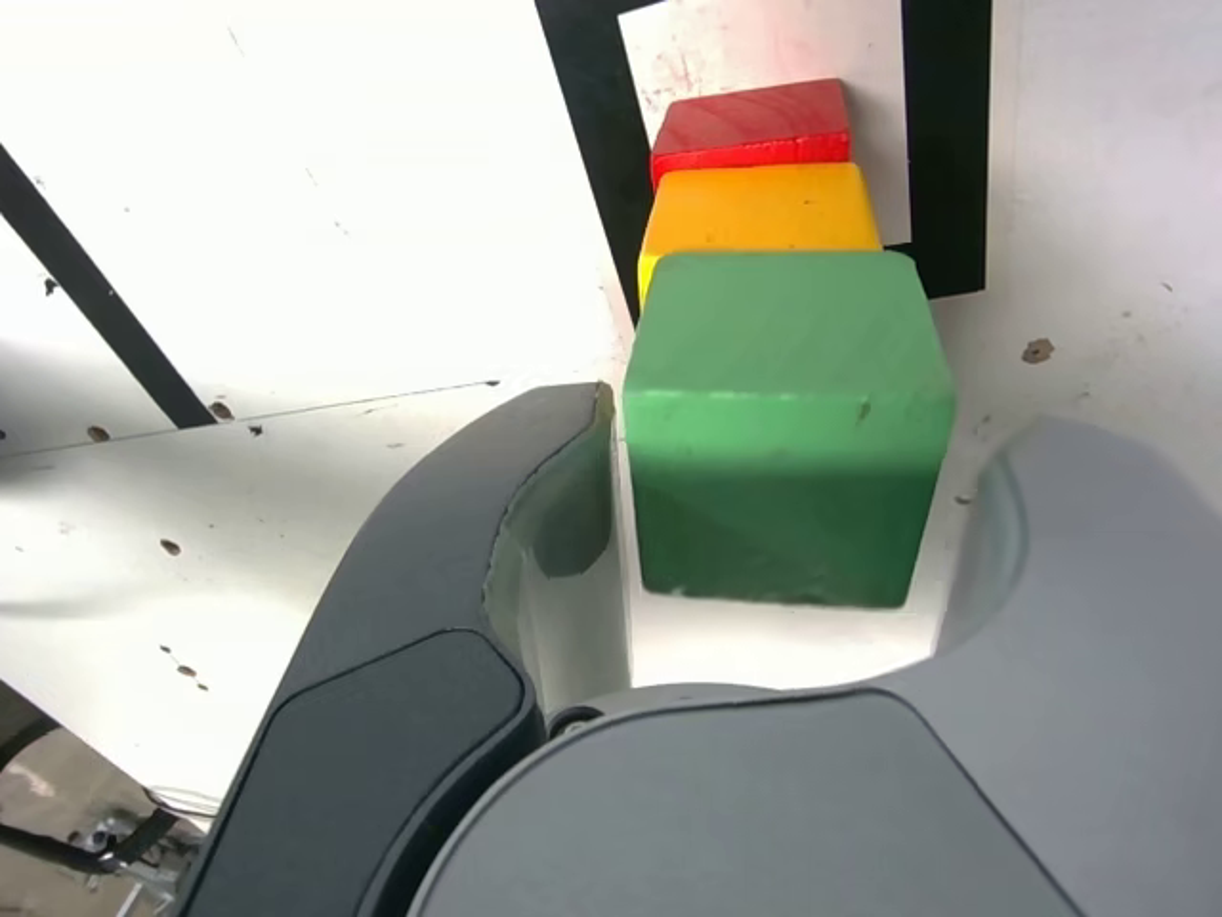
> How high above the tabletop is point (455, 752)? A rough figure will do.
0.17 m
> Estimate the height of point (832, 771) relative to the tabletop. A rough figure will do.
0.17 m
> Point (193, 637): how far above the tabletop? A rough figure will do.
0.00 m
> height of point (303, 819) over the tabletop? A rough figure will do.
0.17 m
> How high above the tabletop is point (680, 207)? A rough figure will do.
0.06 m
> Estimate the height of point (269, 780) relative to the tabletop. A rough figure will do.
0.17 m
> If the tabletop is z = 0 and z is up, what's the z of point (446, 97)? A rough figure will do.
0.00 m
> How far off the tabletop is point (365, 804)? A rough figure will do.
0.17 m
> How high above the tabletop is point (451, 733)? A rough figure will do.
0.16 m
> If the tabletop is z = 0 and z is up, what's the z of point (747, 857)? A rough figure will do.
0.17 m
